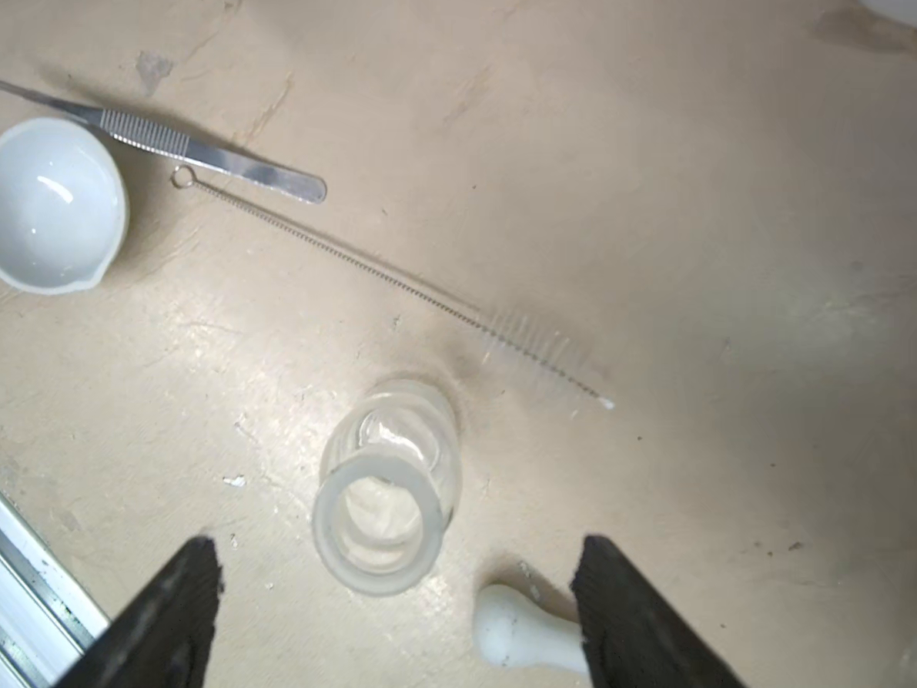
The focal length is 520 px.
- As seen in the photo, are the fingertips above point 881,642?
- Yes.
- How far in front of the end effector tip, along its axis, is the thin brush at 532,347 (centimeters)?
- 11.3 centimeters.
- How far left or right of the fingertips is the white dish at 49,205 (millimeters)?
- 145 millimeters to the left.
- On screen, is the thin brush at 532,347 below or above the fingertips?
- Above.
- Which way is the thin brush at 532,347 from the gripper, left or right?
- Right.
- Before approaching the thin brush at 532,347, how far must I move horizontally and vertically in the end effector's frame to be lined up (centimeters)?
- 5.6 centimeters to the right and 3.0 centimeters down.
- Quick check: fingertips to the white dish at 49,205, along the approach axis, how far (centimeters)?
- 15.0 centimeters.
